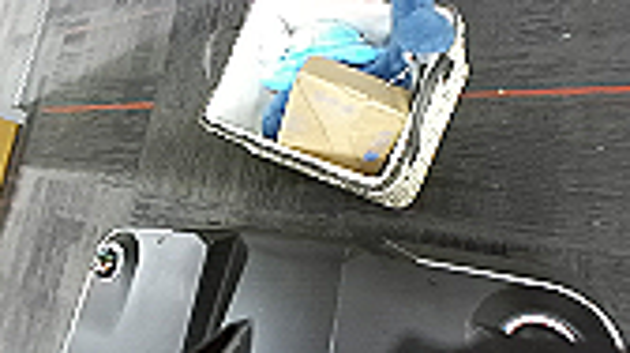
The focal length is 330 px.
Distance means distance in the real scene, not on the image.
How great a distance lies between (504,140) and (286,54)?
40.6 cm

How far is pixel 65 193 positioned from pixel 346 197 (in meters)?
0.96

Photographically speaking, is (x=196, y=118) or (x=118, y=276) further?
(x=196, y=118)

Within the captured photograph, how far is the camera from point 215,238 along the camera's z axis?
45.9 centimetres

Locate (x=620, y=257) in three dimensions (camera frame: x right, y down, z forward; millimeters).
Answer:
(436, 108, 449)

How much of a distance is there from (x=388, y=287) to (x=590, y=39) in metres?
0.53

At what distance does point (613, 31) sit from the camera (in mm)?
502

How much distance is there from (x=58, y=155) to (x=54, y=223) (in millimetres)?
237

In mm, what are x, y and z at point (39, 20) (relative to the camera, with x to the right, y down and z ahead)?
(-1136, -677, 1384)

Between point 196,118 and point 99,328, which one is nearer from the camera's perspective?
point 99,328

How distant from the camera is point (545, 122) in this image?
1.707ft

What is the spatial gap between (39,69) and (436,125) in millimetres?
1543

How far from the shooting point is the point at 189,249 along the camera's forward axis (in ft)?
1.46

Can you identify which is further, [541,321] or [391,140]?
[391,140]

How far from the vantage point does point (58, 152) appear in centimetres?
112.5

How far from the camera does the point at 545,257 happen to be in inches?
19.17

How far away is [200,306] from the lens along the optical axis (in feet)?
1.38

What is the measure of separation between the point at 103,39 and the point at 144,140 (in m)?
0.49

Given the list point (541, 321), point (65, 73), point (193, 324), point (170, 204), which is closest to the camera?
point (541, 321)

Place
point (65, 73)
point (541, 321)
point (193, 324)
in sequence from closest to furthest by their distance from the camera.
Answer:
1. point (541, 321)
2. point (193, 324)
3. point (65, 73)

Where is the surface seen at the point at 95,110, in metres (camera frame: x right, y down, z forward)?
(-0.696, -0.227, 1.078)

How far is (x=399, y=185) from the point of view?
0.47 meters

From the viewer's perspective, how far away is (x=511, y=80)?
21.85 inches
